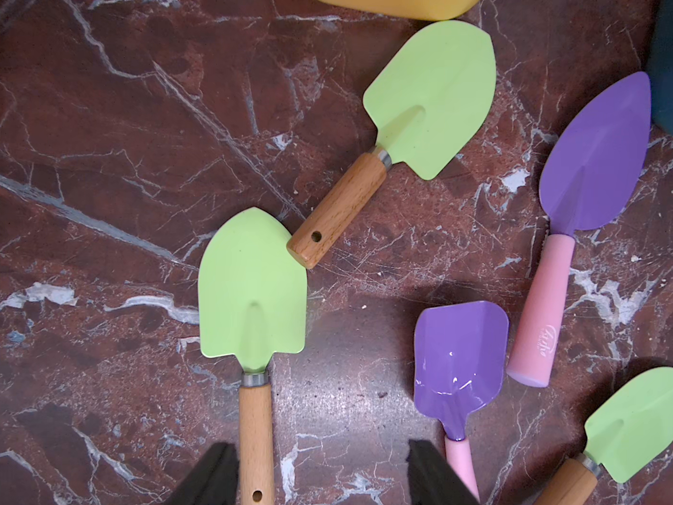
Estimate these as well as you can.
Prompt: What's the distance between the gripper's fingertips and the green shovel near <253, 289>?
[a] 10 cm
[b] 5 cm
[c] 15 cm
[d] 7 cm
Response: [c]

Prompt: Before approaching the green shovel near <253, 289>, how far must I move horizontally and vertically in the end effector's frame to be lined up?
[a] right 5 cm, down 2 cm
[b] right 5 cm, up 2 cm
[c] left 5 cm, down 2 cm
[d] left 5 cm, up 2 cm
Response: [c]

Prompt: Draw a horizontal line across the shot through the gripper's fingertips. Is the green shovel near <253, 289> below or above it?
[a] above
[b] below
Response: [a]

